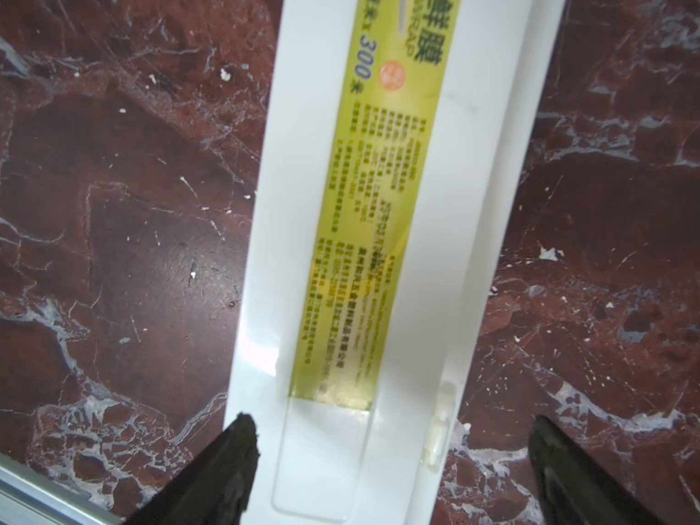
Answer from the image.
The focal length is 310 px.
The alignment correction needed for the yellow-green label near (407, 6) in the gripper's own frame is 4mm right and 108mm up.
To be level with the yellow-green label, the gripper must still advance 54mm.
